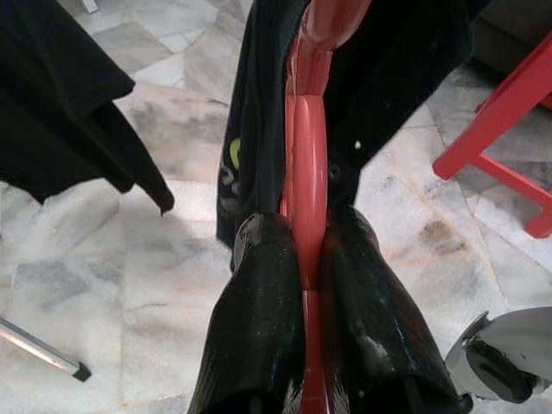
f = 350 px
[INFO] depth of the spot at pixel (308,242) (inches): 3.2
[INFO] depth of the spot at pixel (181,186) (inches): 38.0
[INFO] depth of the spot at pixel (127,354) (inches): 30.6
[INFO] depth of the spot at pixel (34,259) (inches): 34.3
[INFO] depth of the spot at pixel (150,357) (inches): 30.6
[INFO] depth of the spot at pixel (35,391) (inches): 29.2
